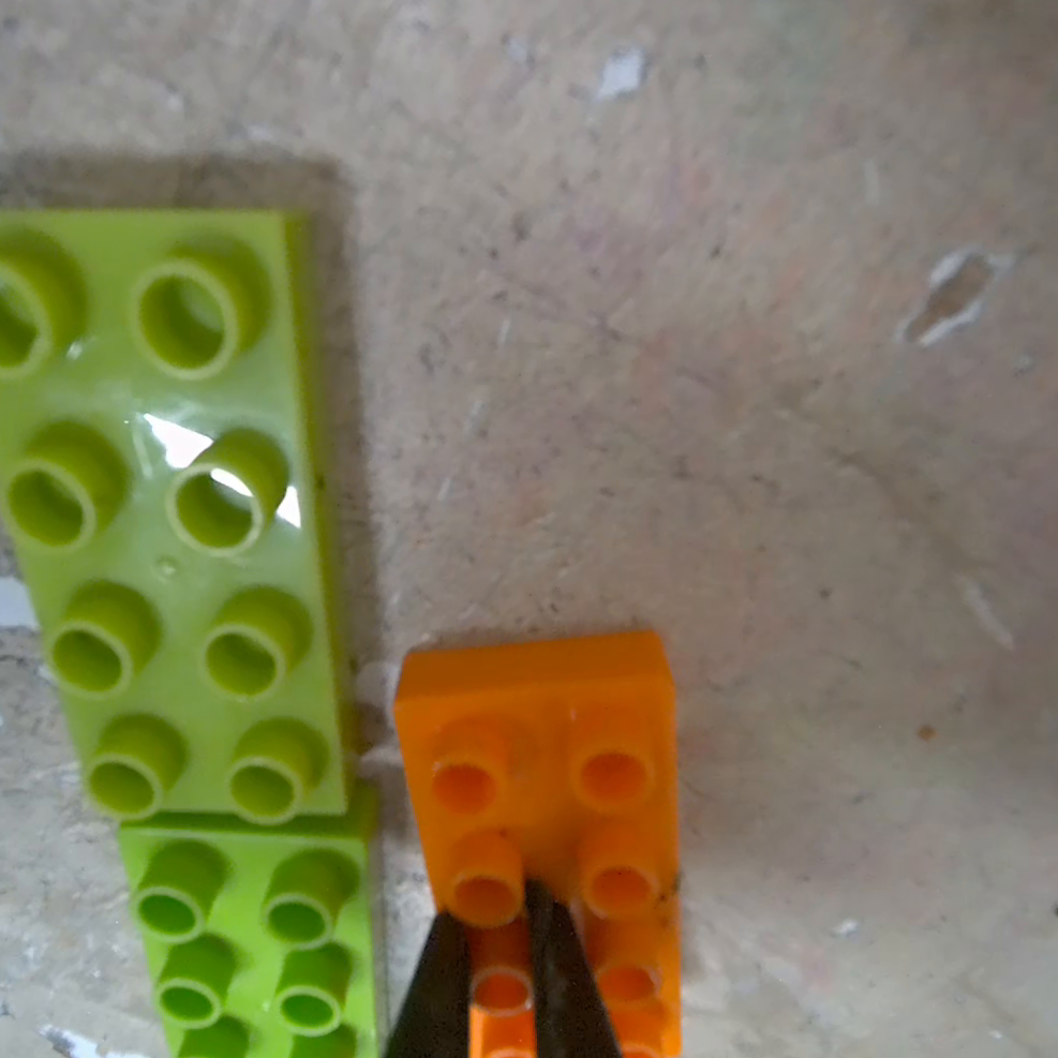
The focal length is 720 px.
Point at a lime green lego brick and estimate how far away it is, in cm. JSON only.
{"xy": [130, 323], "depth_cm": 6.2}
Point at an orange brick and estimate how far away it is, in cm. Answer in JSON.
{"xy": [537, 730], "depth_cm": 8.4}
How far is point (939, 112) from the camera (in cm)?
6.5
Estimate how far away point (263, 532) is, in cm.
6.9
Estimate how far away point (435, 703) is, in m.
0.083
